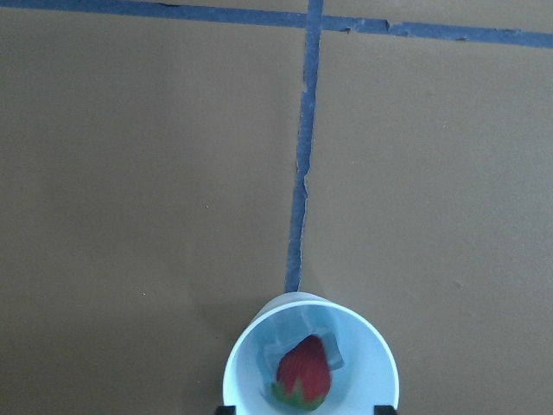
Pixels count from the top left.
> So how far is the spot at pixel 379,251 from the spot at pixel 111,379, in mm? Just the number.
189
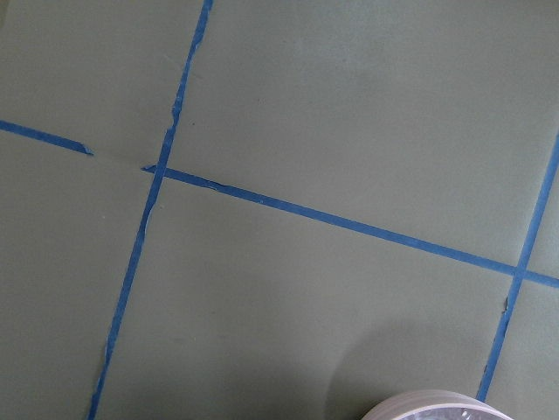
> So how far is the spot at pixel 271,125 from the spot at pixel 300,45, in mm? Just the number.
90
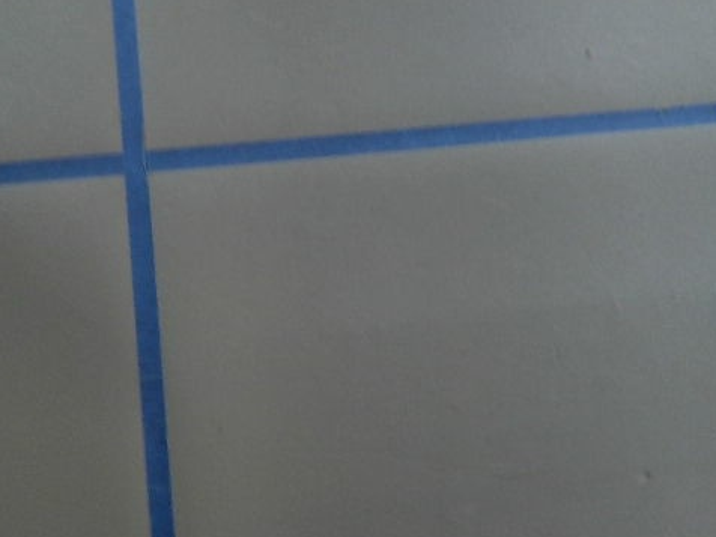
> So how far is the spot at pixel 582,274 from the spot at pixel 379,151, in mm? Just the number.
105
